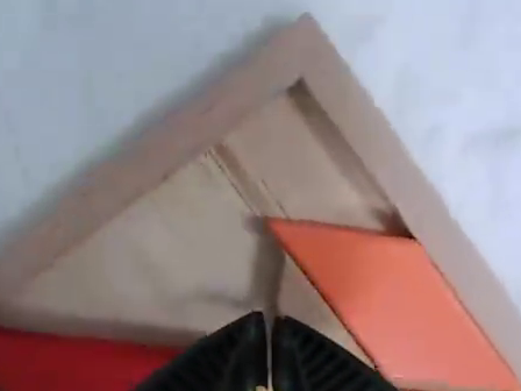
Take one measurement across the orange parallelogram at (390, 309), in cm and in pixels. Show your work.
Physical size: about 2.5 cm
Edges: (354, 338), (440, 272)
Apparent size = sqrt((440 - 354)^2 + (338 - 272)^2) = 108 px
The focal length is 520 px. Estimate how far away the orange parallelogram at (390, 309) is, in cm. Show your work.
Depth = focal length * physical size / apparent size = 520 * 2.5 / 108 = 12.0 cm
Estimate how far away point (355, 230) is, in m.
0.12
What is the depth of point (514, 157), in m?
0.12
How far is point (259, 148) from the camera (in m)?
0.12
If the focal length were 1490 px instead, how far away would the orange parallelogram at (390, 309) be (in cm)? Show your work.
Depth = focal length * physical size / apparent size = 1490 * 2.5 / 108 = 34.5 cm
